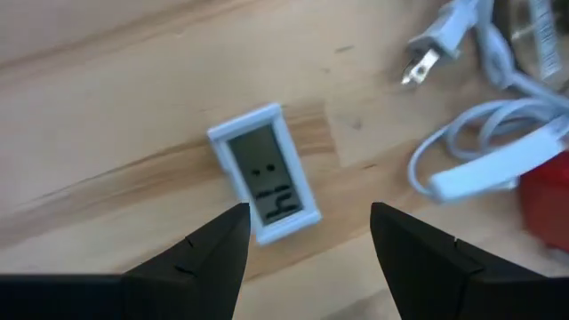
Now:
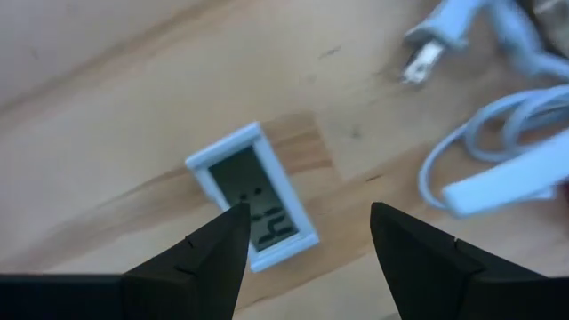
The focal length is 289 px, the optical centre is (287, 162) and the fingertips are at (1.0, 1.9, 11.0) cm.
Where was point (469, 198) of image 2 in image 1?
[453, 185]
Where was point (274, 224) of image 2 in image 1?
[281, 200]
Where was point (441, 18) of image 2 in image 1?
[442, 30]
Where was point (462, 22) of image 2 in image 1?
[460, 36]
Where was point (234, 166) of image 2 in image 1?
[252, 141]
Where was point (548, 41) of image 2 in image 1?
[518, 61]
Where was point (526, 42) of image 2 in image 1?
[503, 59]
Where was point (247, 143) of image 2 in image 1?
[267, 121]
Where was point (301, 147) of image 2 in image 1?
[311, 131]
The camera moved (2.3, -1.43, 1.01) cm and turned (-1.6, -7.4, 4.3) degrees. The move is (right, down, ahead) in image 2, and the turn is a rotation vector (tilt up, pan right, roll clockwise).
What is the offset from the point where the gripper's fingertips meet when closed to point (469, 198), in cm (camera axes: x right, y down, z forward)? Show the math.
In image 1: (453, 185)
Lens distortion: small
With the camera's turn undone = (453, 185) rotated by (1.6, 7.4, -4.3) degrees = (508, 163)
Disparity in x = 508 − 469 = 39 px
Pixels from centre = 508 − 287 = 221 px
Depth = (focal length × move right − pixels from centre × move ahead) ÷ disparity = (289 × 2.3 − 221 × 1.01) ÷ 39 = (664.7 − 223.21) ÷ 39 = 441.49 ÷ 39 = 11.3 cm
Right of the camera = (x − centre x) × depth ÷ focal length = (469 − 287) × 11.3 ÷ 289 = 7.1 cm
Down from the camera = (y − centre y) × depth ÷ focal length = (198 − 162) × 11.3 ÷ 289 = 1.4 cm
Offset = (right, down, depth) − fingertips = (7.1, 1.4, 11.3) − (1.0, 1.9, 11.0) = (6.1, -0.5, 0.3) cm
Between the fingers? no
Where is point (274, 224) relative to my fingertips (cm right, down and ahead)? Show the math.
In image 1: (281, 200)
Lens distortion: small
With the camera's turn undone = (281, 200) rotated by (1.6, 7.4, -4.3) degrees = (321, 191)
Disparity in x = 321 − 274 = 47 px
Pixels from centre = 321 − 287 = 34 px
Depth = (focal length × move right − pixels from centre × move ahead) ÷ disparity = (289 × 2.3 − 34 × 1.01) ÷ 47 = (664.7 − 34.34) ÷ 47 = 630.36 ÷ 47 = 13.4 cm
Right of the camera = (x − centre x) × depth ÷ focal length = (274 − 287) × 13.4 ÷ 289 = -0.6 cm
Down from the camera = (y − centre y) × depth ÷ focal length = (224 − 162) × 13.4 ÷ 289 = 2.9 cm
Offset = (right, down, depth) − fingertips = (-0.6, 2.9, 13.4) − (1.0, 1.9, 11.0) = (-1.6, 1.0, 2.4) cm
Between the fingers? no
